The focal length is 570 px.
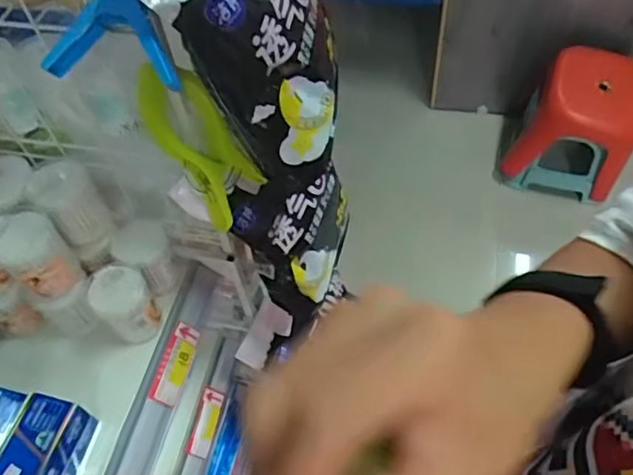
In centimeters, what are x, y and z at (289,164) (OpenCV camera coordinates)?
(-2.3, -6.1, 47.7)

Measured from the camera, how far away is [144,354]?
61.5 centimetres

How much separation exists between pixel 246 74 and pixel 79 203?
0.256 m

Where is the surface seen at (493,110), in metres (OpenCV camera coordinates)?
(0.666, -0.478, 2.141)

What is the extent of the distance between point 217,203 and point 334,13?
5.506ft

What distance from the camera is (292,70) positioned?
0.445 meters

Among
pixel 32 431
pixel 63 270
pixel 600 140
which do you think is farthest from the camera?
pixel 600 140

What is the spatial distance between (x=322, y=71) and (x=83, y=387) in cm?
40.3

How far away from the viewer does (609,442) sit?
0.273m

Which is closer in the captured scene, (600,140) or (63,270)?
(63,270)

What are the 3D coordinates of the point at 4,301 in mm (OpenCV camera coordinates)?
(-316, 65, 577)

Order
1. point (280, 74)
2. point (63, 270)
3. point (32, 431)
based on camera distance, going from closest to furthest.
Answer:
point (280, 74), point (32, 431), point (63, 270)

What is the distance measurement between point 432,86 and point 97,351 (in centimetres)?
196.0

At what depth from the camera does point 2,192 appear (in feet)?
1.833

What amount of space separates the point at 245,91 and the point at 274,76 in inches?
1.08

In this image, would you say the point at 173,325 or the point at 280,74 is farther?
the point at 173,325

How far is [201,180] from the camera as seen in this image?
1.656 feet

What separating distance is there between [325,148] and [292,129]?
0.043m

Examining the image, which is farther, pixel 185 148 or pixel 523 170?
pixel 523 170

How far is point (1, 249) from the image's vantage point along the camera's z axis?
509mm

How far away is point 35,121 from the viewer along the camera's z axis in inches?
22.23

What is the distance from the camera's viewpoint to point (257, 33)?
40.5 cm

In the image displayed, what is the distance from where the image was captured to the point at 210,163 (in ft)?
1.632
